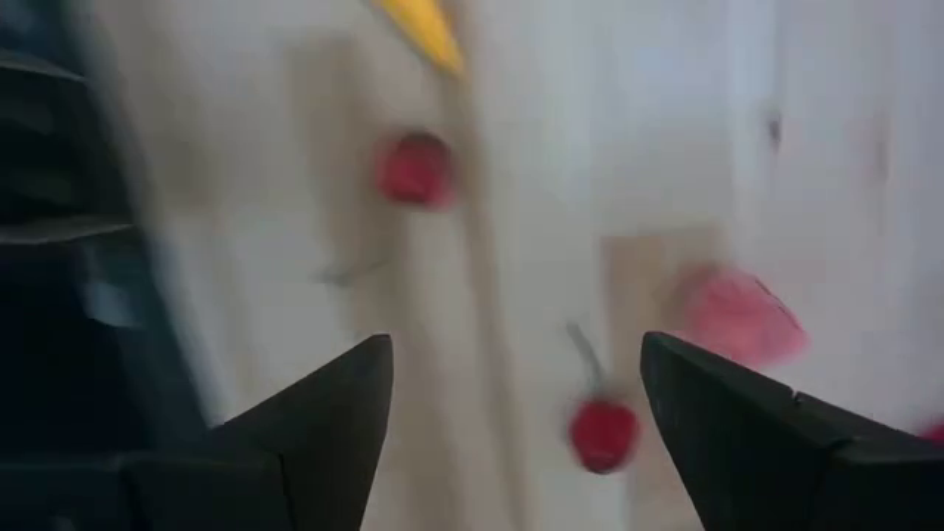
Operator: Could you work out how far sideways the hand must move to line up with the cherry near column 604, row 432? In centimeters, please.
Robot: right 3.0cm
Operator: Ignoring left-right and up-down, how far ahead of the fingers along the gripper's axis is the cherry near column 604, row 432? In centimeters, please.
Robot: 2.6cm
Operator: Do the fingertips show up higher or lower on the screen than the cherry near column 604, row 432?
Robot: higher
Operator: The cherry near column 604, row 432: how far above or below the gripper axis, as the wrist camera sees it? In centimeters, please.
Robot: down 4.5cm
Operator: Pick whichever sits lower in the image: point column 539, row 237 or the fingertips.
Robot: the fingertips
